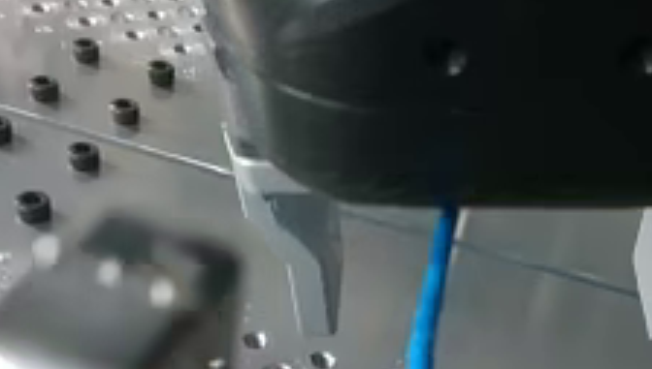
Which one is closer to the lens, the surface at column 196, row 138 or the surface at column 583, row 326, in this image? -> the surface at column 583, row 326
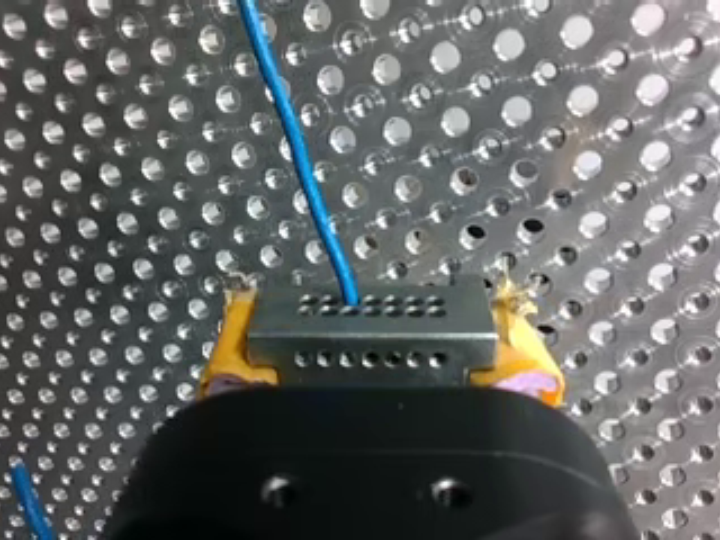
Which one is closer to the lens, the surface at column 617, row 64 or the surface at column 302, row 250, in this image? -> the surface at column 617, row 64
